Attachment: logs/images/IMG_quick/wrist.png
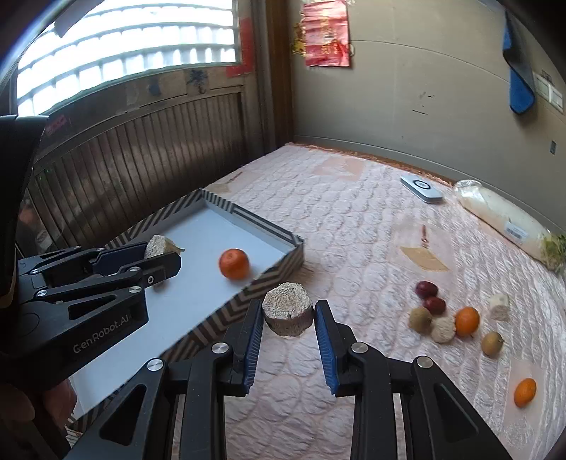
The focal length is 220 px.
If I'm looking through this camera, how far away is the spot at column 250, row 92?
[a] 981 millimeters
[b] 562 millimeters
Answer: b
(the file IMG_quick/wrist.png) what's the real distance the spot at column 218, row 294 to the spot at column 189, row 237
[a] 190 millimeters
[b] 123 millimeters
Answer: b
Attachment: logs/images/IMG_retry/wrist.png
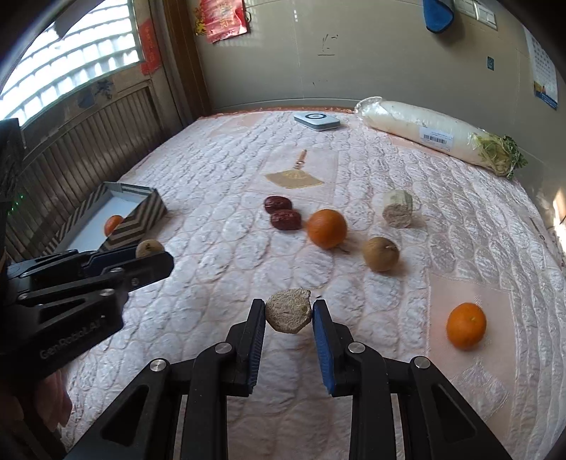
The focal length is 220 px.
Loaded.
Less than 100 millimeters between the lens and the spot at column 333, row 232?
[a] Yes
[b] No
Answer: b
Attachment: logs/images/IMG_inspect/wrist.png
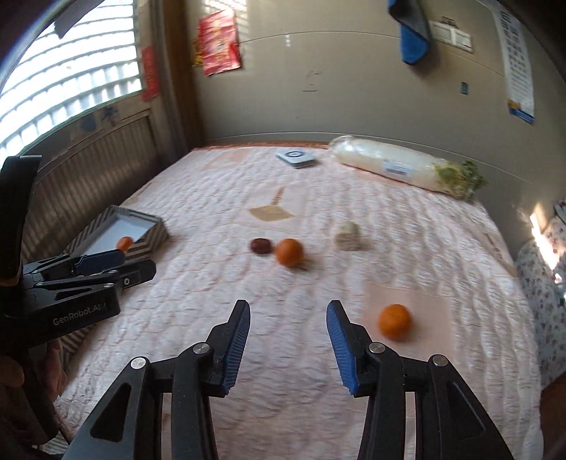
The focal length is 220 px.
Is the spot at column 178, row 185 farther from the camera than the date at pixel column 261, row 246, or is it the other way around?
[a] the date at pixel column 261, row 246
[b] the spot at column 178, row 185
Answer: b
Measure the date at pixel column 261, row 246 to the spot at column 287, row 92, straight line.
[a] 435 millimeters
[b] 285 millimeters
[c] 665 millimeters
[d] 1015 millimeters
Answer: c
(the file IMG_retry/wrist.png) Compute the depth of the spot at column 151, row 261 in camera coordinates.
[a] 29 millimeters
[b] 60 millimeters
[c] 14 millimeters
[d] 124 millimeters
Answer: d
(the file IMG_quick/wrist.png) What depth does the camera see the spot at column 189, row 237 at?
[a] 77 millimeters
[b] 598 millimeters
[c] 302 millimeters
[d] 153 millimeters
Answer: c
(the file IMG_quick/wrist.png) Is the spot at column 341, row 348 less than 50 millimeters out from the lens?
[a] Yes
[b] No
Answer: b
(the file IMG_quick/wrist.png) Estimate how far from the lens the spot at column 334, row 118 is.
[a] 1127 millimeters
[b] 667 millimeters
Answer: b
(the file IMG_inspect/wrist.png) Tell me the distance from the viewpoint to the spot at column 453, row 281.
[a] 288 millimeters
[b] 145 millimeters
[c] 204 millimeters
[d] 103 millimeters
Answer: c
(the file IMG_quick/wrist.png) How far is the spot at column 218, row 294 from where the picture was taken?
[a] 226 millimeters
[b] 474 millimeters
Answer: a
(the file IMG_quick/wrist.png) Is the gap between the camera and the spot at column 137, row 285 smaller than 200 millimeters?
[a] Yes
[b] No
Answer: a
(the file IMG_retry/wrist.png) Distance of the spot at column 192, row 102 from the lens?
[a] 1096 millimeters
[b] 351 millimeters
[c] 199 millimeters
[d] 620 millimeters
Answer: d
